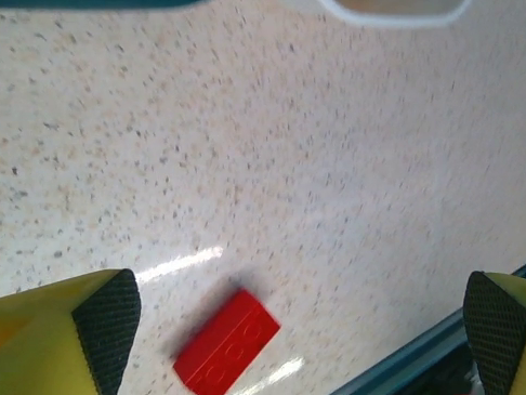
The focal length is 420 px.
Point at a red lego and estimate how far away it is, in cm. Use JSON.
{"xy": [212, 360], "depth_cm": 25.3}
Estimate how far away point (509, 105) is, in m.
0.470
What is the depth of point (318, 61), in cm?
29.7
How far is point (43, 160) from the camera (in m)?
0.204
